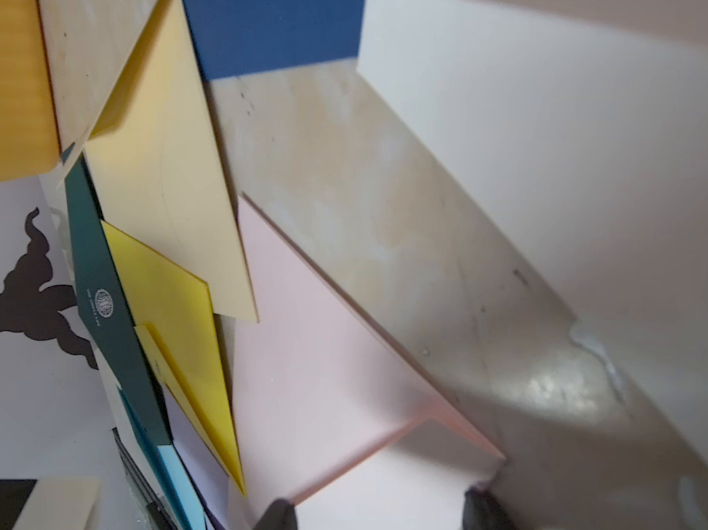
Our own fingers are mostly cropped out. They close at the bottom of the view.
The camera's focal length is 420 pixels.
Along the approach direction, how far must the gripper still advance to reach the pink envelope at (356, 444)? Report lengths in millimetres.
34 mm
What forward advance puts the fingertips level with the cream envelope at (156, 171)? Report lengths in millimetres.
136 mm
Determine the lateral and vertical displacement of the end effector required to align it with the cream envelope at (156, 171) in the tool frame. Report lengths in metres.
left by 0.108 m; up by 0.042 m
